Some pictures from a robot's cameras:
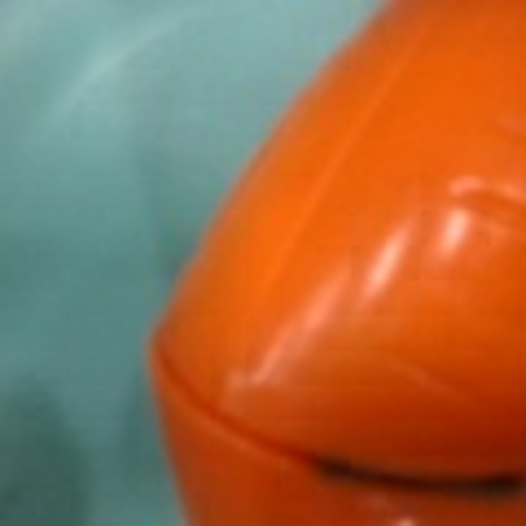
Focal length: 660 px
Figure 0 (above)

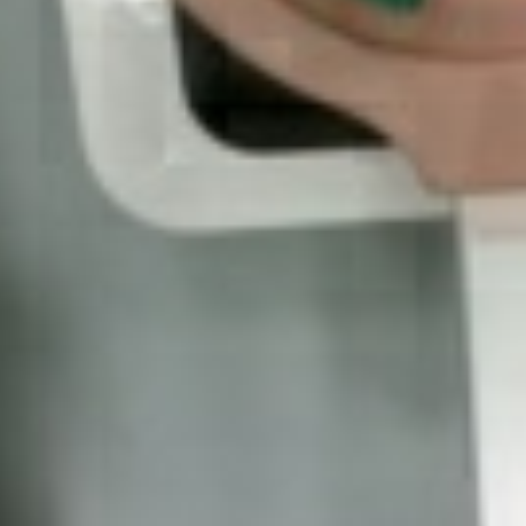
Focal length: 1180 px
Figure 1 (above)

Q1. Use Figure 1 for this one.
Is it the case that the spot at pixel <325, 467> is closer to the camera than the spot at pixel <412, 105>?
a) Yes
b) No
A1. b

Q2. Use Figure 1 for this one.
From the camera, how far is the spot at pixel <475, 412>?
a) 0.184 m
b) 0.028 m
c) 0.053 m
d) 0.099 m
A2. a

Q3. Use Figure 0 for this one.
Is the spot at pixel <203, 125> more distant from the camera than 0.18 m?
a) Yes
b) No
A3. b

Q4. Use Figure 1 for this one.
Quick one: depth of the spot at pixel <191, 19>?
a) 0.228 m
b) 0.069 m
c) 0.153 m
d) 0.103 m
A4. a

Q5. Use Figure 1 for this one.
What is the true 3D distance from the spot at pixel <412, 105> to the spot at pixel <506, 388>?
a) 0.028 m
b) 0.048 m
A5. b

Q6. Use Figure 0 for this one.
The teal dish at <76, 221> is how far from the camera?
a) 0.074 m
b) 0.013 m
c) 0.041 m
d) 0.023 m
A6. a

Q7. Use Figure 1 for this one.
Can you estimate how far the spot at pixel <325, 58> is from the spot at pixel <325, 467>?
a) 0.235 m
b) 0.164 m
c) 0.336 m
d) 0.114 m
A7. d

